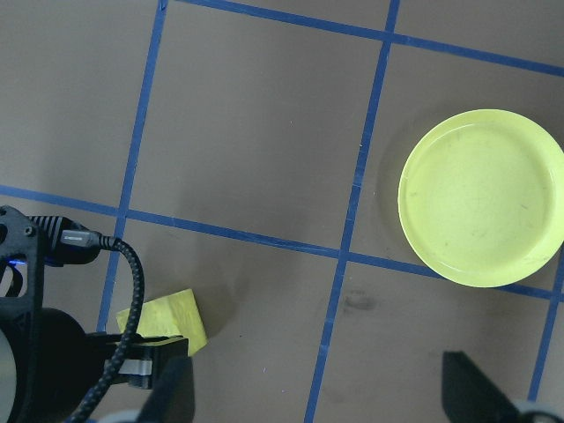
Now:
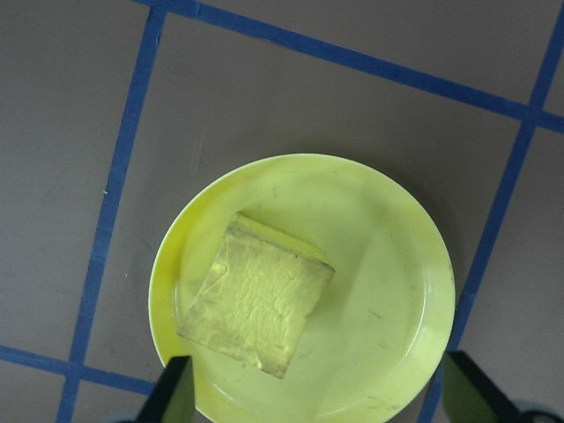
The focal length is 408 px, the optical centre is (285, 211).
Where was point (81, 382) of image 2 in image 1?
[347, 262]
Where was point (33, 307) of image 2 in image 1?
[319, 217]
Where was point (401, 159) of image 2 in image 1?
[529, 112]
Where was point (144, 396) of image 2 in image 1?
[385, 268]
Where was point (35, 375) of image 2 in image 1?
[320, 260]
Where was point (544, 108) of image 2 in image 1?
out of view
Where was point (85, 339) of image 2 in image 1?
[350, 235]
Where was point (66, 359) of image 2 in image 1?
[338, 248]
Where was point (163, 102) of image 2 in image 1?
[391, 92]
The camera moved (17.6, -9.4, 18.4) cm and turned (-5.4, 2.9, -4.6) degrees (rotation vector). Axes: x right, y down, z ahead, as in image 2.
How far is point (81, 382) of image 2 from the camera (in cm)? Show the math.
In image 1: (347, 262)
Lens distortion: small
Without the rotation = (347, 262) rotated by (5.4, -2.9, 4.6) degrees = (323, 227)
Disparity in x = 323 − 81 = 242 px
Pixels from centre = 323 − 285 = 38 px
Depth = (focal length × move right − pixels from centre × move ahead) / disparity = (408 × 17.6 − 38 × 18.4) / 242 = (7180.8 − 699.2) / 242 = 6481.6 / 242 = 26.8 cm
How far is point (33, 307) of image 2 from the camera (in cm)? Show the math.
In image 1: (319, 217)
Lens distortion: small
Without the rotation = (319, 217) rotated by (5.4, -2.9, 4.6) degrees = (299, 180)
Disparity in x = 299 − 33 = 266 px
Pixels from centre = 299 − 285 = 14 px
Depth = (focal length × move right − pixels from centre × move ahead) / disparity = (408 × 17.6 − 14 × 18.4) / 266 = (7180.8 − 257.6) / 266 = 6923.2 / 266 = 26.0 cm
